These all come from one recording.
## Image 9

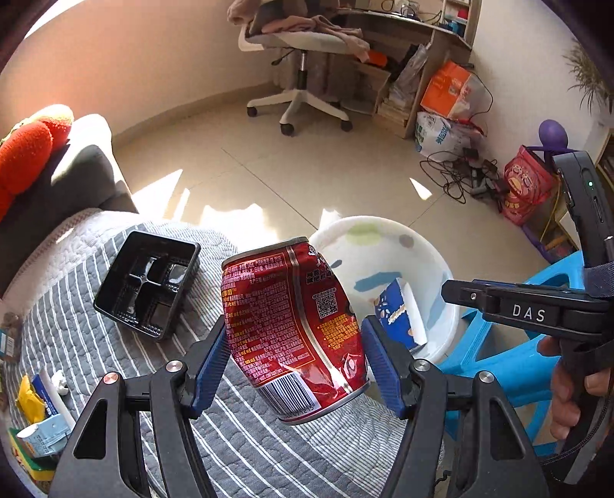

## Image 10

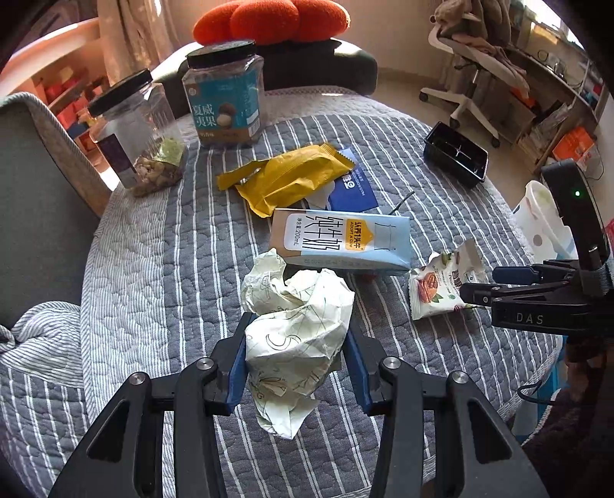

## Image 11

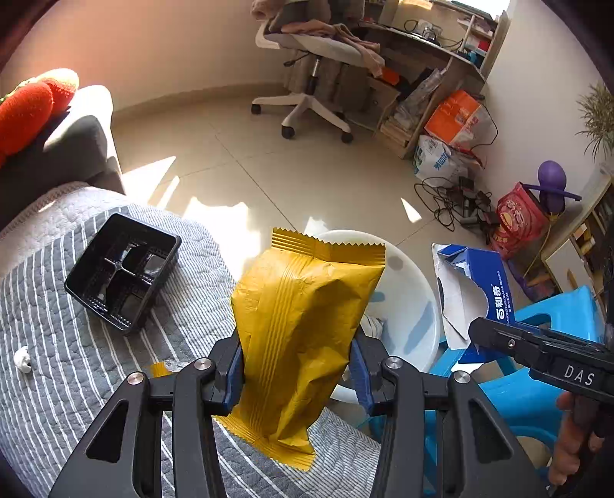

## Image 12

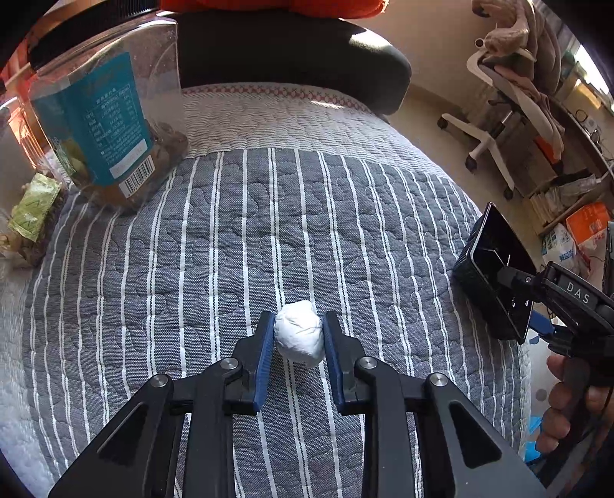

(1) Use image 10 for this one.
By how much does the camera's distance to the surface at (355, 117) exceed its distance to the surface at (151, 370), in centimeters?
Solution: 17.9
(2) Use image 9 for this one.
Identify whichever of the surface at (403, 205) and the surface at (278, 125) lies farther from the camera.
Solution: surface at (278, 125)
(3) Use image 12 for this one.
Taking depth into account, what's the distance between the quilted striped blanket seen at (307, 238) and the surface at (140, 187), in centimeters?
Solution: 12.8
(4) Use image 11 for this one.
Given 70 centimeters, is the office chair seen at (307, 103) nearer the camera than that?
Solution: nope
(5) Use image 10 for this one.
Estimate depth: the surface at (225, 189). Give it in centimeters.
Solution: 26.9
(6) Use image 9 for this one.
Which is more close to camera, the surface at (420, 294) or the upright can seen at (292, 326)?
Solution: upright can seen at (292, 326)
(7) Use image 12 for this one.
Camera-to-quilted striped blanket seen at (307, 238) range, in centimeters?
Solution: 16.2
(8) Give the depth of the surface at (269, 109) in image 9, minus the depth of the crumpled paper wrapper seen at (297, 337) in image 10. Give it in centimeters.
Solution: 107.0
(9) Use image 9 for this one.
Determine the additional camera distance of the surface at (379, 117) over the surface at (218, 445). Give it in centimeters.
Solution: 97.8
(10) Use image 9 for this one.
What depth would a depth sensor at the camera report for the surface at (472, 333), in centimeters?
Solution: 38.2
